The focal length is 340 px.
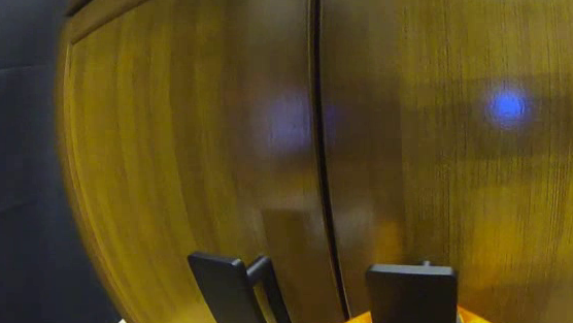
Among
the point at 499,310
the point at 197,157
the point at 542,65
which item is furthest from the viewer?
the point at 197,157

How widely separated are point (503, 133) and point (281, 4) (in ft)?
0.342

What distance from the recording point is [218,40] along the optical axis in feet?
0.468

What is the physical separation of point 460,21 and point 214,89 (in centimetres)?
10.8

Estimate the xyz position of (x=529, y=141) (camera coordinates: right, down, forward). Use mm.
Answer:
(85, -9, 94)

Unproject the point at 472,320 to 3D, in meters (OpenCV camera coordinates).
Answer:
(0.066, 0.072, 0.100)

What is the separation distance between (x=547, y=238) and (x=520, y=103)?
0.214 ft

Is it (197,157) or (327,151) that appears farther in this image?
(197,157)

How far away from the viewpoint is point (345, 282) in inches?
5.33

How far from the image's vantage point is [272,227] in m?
0.147

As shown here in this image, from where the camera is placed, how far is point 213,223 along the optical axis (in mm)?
169

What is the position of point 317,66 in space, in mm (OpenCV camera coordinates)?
(10, -40, 120)

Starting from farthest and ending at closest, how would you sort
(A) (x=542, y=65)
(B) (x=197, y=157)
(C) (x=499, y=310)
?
(B) (x=197, y=157)
(C) (x=499, y=310)
(A) (x=542, y=65)

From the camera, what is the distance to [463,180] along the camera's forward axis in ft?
0.358

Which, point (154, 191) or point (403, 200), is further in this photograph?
point (154, 191)

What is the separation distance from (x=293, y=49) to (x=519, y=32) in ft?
0.280

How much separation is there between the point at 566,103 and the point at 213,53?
0.151 meters

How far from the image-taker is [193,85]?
15.6cm

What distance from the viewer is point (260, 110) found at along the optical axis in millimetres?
136

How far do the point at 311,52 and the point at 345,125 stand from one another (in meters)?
0.035

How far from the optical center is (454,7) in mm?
96

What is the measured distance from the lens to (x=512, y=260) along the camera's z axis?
107 mm

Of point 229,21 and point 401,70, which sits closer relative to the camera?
point 401,70
